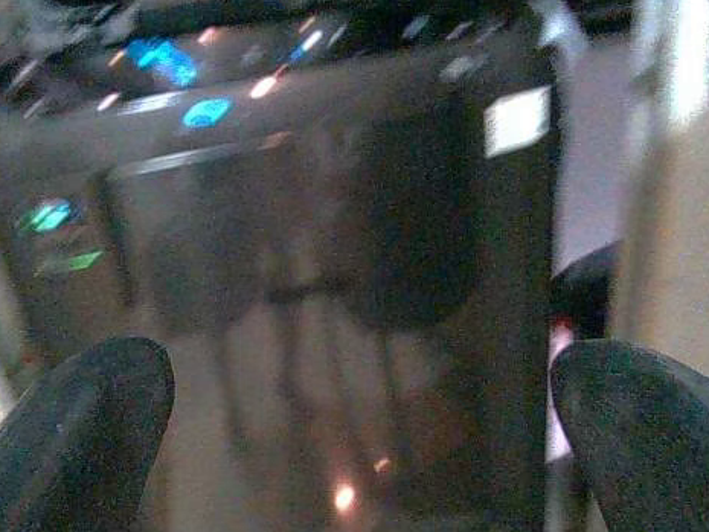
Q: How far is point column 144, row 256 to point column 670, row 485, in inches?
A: 16.9
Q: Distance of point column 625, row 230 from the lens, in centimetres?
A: 58.8
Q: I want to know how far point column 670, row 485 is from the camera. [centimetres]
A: 7.5
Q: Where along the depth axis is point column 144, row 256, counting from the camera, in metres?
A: 0.456
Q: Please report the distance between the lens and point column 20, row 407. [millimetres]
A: 72
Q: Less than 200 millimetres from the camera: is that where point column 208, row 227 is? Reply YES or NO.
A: NO
